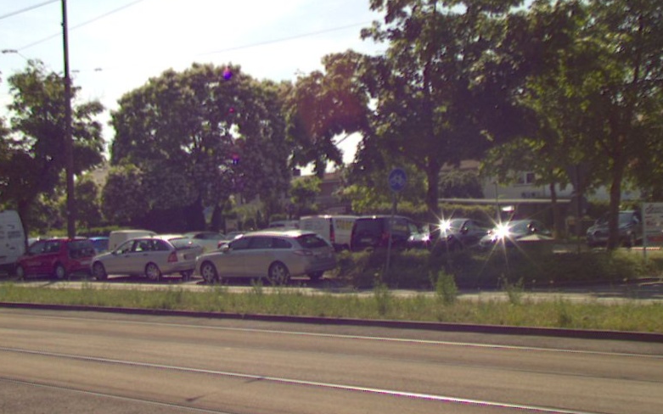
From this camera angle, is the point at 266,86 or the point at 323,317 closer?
the point at 323,317

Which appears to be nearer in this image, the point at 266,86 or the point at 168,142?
the point at 168,142

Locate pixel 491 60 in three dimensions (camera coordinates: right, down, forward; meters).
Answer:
(4.06, -3.68, 22.76)

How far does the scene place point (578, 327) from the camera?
11.0m

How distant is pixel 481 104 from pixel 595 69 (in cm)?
324

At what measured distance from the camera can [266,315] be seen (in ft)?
45.5

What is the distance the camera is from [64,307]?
16817mm

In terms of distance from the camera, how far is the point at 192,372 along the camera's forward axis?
363 inches

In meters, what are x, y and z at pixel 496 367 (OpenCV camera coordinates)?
(1.71, 1.66, 9.15)

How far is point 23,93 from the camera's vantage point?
36467mm

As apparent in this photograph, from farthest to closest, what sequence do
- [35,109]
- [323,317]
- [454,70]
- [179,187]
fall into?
[179,187] → [35,109] → [454,70] → [323,317]

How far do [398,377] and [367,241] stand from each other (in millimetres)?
24648

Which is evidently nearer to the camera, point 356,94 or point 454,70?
point 454,70

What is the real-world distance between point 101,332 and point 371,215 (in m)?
47.5

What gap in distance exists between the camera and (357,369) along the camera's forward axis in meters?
9.00

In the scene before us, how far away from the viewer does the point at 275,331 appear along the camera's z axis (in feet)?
41.8

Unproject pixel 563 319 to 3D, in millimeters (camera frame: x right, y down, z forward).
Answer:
(2952, 1417, 11304)

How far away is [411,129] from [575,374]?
51.8ft

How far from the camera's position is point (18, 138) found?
1405 inches

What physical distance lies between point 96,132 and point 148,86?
99.3ft

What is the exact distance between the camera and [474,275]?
2166 cm

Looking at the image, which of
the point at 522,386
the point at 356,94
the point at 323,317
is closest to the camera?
the point at 522,386

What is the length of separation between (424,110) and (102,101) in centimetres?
1593
